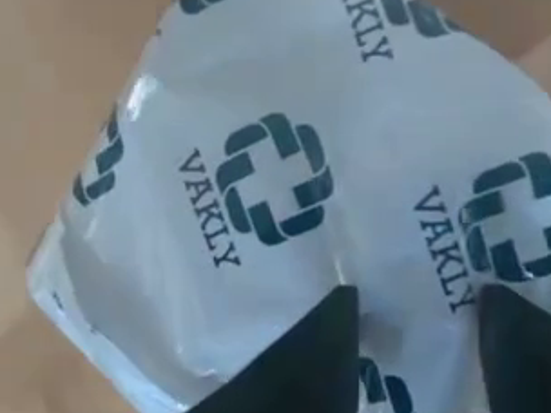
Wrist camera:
how far away is the surface at (144, 182) from the camera in this shot
In mm, please.
125 mm.
how far away is the surface at (171, 325) from the camera in this shot
In mm, please.
125 mm.
how far away is the surface at (396, 390) from the camera in this shot
In mm, please.
106 mm.
how far away is the surface at (439, 220) from the camera in this shot
In mm, please.
103 mm.
how far away is the surface at (423, 368) from the camera in this shot
In mm, please.
105 mm.
how far away is the surface at (98, 308) from the camera in this shot
In mm, please.
132 mm.
